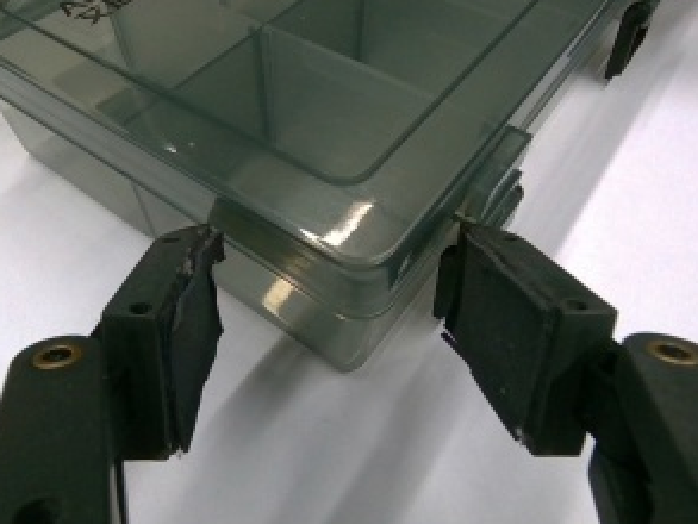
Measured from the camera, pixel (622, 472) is 6.5 cm away.
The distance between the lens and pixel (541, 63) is 11.2 cm.
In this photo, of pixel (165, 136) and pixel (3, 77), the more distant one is pixel (3, 77).
